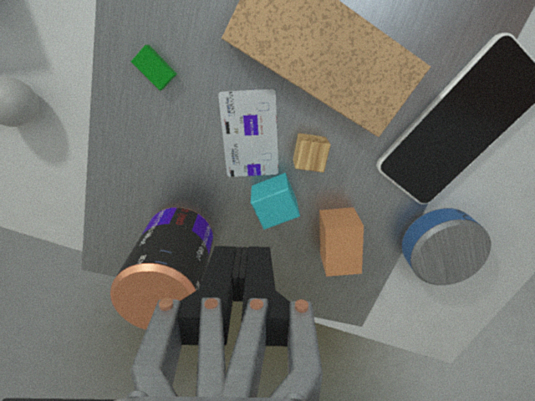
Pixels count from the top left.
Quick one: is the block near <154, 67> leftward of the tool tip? Yes
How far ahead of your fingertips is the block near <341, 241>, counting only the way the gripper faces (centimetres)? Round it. 17 cm forward.
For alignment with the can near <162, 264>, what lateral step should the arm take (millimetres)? 75 mm to the left.
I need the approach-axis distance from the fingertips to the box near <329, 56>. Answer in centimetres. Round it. 18 cm more.
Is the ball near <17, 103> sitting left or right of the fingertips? My answer: left.
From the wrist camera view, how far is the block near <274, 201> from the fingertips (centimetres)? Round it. Around 17 cm, I'd say.
